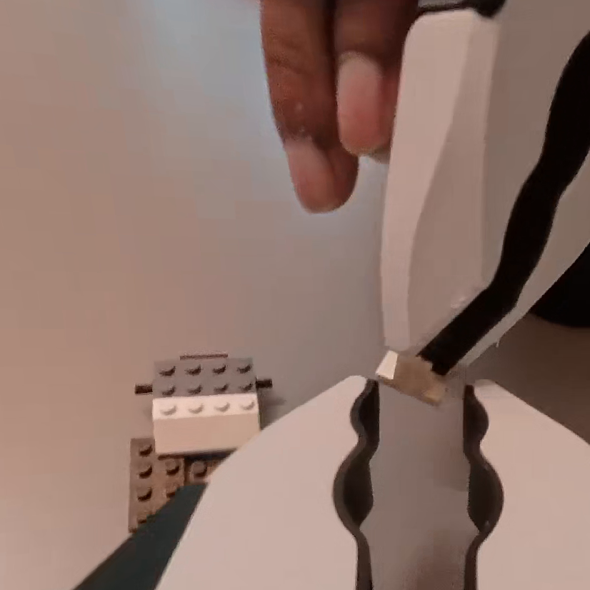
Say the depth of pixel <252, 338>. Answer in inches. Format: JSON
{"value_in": 9.3}
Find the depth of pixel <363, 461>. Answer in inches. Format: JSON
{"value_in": 3.8}
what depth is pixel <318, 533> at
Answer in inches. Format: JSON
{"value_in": 3.1}
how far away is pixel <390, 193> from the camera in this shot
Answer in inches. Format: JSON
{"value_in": 4.2}
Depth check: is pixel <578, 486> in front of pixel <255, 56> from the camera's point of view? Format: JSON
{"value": true}
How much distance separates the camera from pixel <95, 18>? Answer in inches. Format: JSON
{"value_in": 15.7}
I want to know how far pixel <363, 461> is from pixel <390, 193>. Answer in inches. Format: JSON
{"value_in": 1.8}
